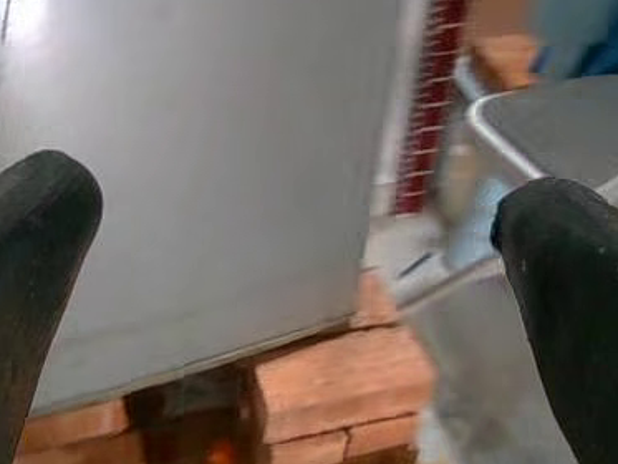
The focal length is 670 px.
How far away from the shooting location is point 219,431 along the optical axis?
0.923 m

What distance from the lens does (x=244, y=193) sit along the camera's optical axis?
628 mm

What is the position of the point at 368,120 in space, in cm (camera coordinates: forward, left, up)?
(64.5, -5.6, 10.8)

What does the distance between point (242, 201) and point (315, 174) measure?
0.078 meters

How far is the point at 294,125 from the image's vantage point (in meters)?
0.606

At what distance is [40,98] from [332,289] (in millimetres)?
412

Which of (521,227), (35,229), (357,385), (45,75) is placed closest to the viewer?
(35,229)

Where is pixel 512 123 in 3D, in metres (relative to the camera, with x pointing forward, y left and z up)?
(0.844, -0.248, 0.135)

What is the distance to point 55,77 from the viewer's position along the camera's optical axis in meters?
0.476

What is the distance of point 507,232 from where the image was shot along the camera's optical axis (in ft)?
0.348

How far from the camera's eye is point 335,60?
584 mm

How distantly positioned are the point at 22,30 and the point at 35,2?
0.023 metres

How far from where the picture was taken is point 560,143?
81.9 cm

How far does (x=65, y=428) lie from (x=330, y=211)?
432 mm

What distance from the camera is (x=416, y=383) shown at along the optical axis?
80.9 centimetres

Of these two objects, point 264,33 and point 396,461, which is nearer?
point 264,33

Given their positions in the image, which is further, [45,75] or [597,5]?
[597,5]

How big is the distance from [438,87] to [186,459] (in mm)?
708

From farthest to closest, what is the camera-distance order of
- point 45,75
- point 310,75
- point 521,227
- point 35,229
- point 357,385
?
point 357,385, point 310,75, point 45,75, point 521,227, point 35,229

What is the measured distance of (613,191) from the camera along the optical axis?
64.7 centimetres

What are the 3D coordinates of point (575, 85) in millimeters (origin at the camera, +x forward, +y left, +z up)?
(921, -354, 197)
